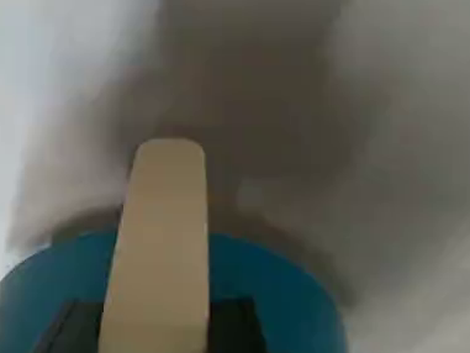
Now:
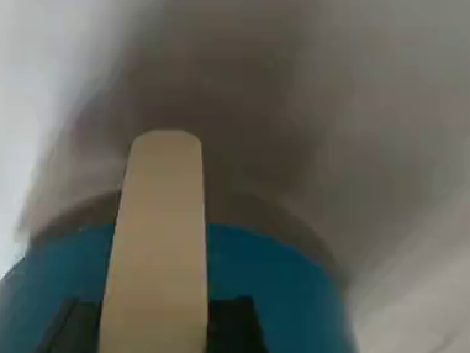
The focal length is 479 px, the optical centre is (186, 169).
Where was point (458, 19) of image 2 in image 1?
[416, 147]
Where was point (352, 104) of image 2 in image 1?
[327, 213]
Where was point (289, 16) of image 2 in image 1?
[263, 148]
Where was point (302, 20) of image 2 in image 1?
[275, 151]
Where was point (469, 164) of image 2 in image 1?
[442, 258]
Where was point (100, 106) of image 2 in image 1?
[103, 217]
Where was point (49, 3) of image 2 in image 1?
[55, 142]
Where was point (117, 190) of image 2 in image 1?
hidden
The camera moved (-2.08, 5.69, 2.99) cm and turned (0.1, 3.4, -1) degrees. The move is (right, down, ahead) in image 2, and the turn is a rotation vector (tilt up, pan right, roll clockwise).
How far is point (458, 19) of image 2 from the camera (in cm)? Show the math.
Match in image 1: (416, 147)
Lens distortion: small
Corrected for the turn = (416, 147) rotated by (-0.1, -3.4, 1) degrees = (382, 152)
Parallax in y = 152 - 19 = 133 px
Pixels from centre = 152 - 169 = -17 px
Depth = (focal length * move down - pixels from centre * move ahead) / parallax = (479 * 5.69 - (-17) * 2.99) / 133 = (2725.51 - (-50.83)) / 133 = 2776.34 / 133 = 20.9 cm
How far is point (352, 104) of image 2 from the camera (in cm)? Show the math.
Match in image 1: (327, 213)
Lens distortion: small
Corrected for the turn = (327, 213) rotated by (-0.1, -3.4, 1) degrees = (296, 215)
Parallax in y = 215 - 104 = 111 px
Pixels from centre = 215 - 169 = 46 px
Depth = (focal length * move down - pixels from centre * move ahead) / parallax = (479 * 5.69 - 46 * 2.99) / 111 = (2725.51 - 137.54) / 111 = 2587.97 / 111 = 23.3 cm
